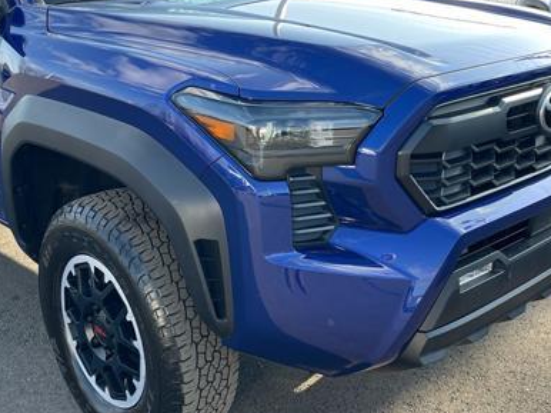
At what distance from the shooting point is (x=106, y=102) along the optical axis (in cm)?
224

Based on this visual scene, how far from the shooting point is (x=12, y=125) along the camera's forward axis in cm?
260

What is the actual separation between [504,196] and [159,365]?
44.1 inches

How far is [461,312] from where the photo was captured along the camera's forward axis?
2.08m

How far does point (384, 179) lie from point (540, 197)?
622mm

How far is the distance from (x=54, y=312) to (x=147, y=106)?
3.10 feet

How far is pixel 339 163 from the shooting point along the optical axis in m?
1.93

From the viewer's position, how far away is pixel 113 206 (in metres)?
2.29

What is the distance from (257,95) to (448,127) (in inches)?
20.1

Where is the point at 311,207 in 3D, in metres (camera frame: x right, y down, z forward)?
(0.09, 0.00, 1.96)

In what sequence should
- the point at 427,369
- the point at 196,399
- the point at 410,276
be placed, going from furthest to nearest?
the point at 427,369
the point at 196,399
the point at 410,276

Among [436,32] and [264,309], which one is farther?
[436,32]

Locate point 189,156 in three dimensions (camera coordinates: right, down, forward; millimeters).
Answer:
(-235, -136, 2009)

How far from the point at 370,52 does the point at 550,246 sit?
33.0 inches

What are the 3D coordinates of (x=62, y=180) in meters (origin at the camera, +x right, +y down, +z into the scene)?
(-0.83, -0.10, 2.86)

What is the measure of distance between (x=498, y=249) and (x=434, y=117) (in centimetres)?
46

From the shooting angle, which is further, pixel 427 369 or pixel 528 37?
pixel 427 369

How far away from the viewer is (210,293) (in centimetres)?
206

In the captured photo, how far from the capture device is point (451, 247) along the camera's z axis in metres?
1.96

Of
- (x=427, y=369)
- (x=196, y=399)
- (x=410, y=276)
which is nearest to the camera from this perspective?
(x=410, y=276)

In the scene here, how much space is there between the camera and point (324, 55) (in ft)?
6.61

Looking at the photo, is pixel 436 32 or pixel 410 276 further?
pixel 436 32

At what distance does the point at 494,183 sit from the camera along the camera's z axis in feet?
7.24
